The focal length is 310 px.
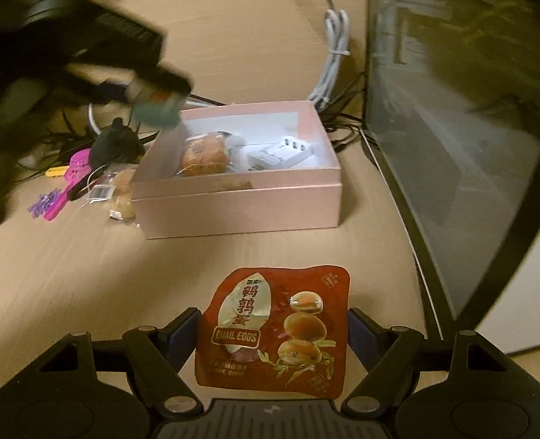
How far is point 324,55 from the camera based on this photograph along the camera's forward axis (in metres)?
0.44

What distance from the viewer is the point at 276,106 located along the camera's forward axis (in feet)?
1.37

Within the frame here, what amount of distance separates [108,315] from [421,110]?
326mm

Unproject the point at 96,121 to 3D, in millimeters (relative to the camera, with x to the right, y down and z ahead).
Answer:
(-335, -195, 520)

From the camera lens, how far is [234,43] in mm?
436

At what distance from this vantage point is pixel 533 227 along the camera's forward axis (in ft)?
0.33

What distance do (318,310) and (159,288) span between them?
17.6cm

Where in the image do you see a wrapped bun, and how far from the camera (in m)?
[120, 191], 0.318 m

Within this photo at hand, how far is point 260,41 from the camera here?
433mm

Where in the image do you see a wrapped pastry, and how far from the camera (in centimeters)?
(203, 154), 37.4 centimeters

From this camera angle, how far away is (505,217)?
0.412ft

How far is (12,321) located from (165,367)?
292 millimetres

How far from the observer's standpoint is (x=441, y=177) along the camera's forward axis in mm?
206

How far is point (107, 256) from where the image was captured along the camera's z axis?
0.963 feet

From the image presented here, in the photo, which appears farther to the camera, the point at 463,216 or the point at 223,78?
the point at 223,78

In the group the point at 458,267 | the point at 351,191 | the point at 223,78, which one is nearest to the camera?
the point at 458,267

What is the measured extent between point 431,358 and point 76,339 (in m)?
0.10

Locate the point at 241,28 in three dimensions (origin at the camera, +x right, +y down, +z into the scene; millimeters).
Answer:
(-44, -298, 420)

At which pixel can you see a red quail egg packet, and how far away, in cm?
[274,329], 11.9 cm

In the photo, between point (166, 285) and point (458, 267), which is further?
point (166, 285)

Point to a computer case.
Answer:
[476,124]

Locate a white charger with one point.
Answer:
(282, 154)
